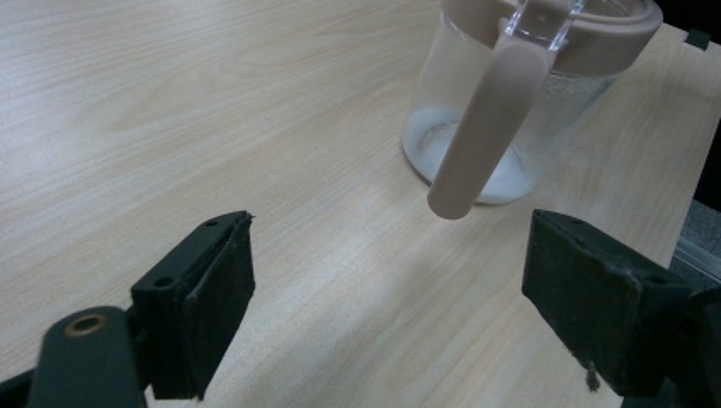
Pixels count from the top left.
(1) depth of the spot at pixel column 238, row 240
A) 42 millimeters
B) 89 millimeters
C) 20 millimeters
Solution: B
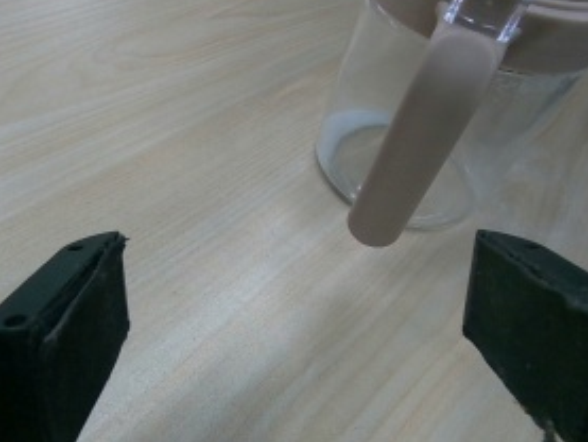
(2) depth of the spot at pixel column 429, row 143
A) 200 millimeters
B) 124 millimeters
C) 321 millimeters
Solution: B
